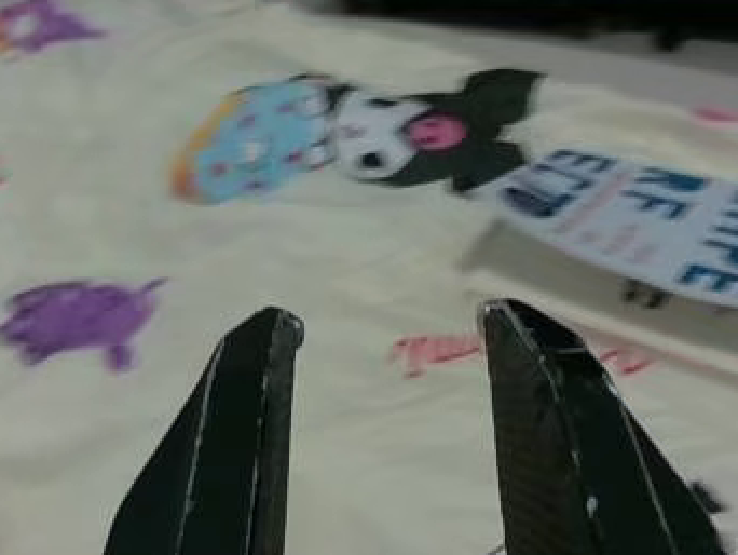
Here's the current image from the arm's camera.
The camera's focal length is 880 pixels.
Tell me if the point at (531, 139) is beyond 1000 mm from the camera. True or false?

False.

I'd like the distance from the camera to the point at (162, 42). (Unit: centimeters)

82.0 cm.

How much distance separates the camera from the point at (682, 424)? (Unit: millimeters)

471 mm.

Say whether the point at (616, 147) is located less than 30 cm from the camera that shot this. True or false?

False.

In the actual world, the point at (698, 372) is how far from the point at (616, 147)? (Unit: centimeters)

20.2 cm.

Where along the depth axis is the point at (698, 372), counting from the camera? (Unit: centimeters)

49.7 cm.

